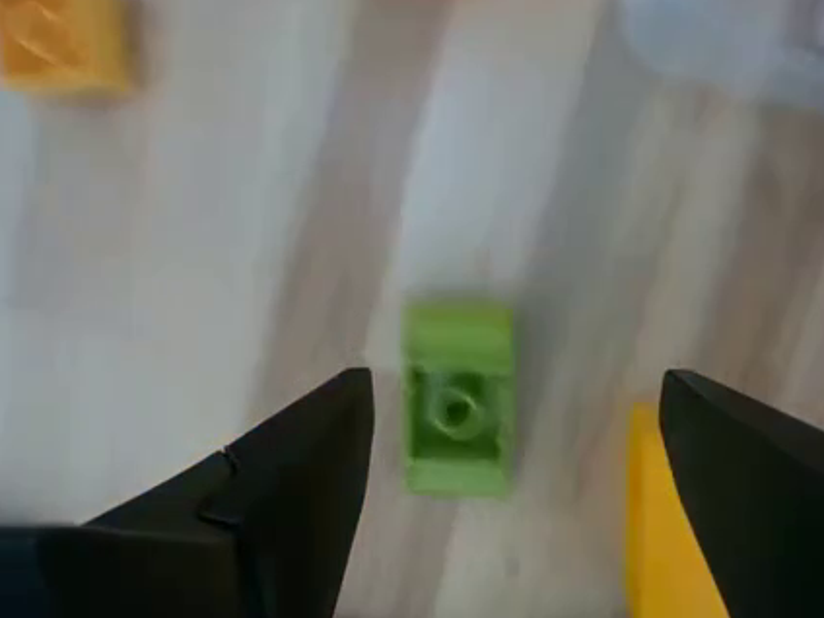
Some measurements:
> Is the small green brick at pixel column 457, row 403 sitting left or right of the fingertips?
That's left.
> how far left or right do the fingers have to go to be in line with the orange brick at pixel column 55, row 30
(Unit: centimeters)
About 13.3 centimeters to the left, I think.
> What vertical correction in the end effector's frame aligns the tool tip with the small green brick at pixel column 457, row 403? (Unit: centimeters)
Shift 4.2 centimeters down.
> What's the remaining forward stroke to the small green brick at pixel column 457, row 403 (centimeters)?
Approx. 7.2 centimeters.
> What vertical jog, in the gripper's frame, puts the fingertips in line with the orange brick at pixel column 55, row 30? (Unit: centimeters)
Go 6.5 centimeters up.
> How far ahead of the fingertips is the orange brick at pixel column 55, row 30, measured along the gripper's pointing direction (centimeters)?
10.4 centimeters more.
